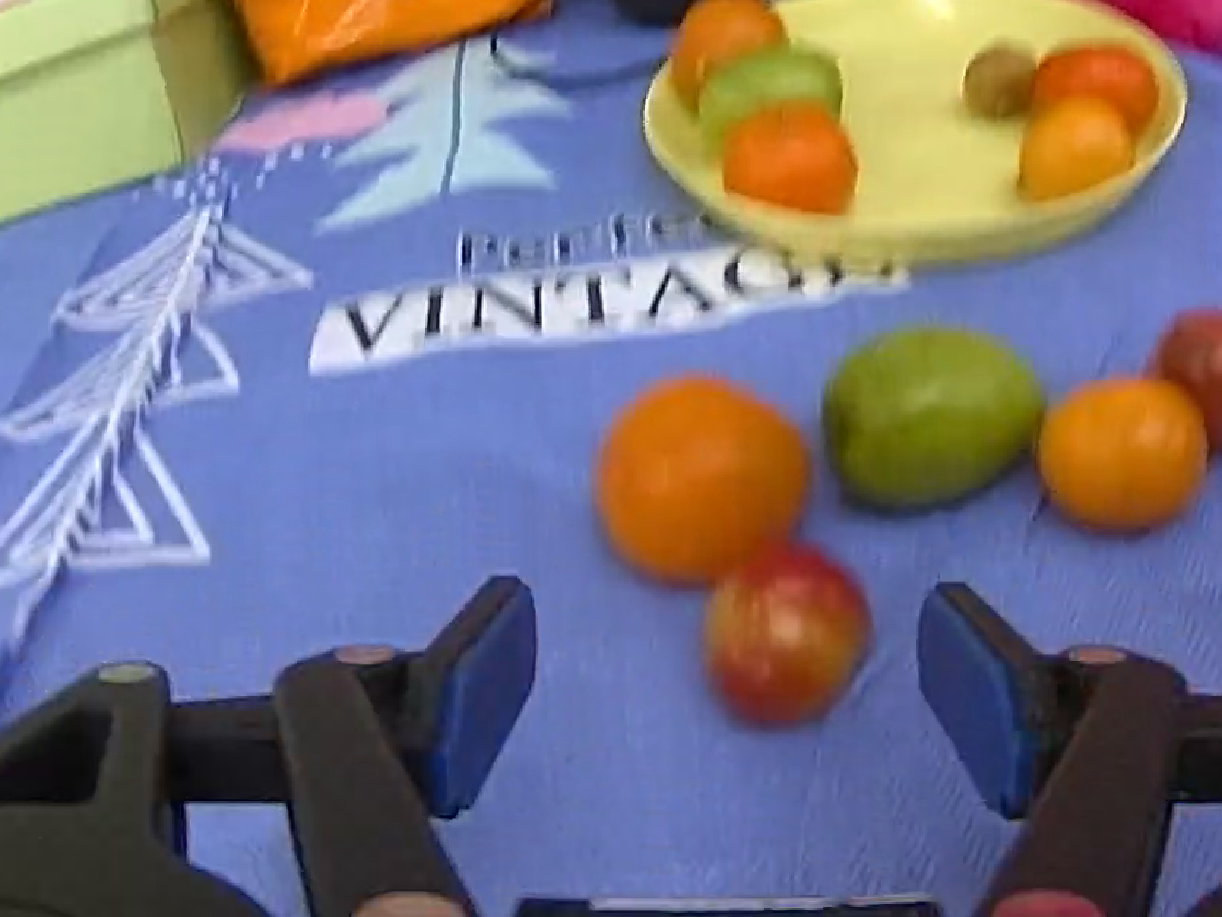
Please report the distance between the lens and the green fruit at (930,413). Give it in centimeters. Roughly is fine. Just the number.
22
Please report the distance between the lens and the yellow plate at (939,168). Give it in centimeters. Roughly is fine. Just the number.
35
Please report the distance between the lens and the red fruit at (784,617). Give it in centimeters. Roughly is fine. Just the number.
18
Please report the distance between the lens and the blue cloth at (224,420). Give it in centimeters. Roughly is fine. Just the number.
28
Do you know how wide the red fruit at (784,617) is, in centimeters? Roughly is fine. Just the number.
3
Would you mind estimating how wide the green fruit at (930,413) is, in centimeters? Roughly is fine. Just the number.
5
